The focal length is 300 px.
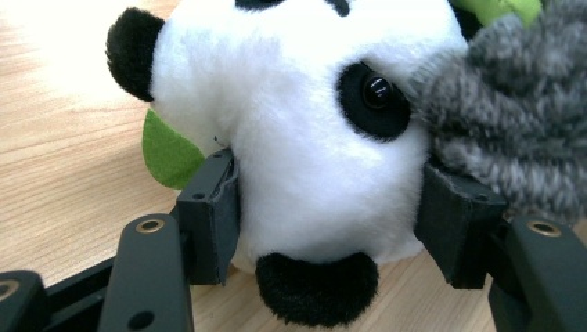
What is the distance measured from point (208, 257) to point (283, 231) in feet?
0.069

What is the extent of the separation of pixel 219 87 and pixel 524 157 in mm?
93

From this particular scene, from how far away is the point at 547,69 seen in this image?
0.243 ft

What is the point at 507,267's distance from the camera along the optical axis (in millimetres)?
62

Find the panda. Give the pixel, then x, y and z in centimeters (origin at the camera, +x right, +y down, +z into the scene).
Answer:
(305,139), at (0.3, -0.8, 8.5)

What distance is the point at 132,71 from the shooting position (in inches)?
4.26

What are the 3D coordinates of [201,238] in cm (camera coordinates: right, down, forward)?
(-2.2, 1.8, 7.3)

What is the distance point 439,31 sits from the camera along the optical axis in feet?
0.294

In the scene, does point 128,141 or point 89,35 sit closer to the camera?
point 128,141

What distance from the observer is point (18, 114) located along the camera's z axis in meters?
0.147

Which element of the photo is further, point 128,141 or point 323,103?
point 128,141

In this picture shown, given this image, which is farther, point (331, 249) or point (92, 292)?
point (331, 249)

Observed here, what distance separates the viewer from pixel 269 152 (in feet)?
0.295

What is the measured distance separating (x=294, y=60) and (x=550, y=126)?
0.231 ft

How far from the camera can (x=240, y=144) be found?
0.286ft

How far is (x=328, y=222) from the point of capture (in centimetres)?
8.8

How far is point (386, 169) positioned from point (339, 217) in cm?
2.0

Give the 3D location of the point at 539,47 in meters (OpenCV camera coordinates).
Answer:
(0.063, -0.030, 0.077)
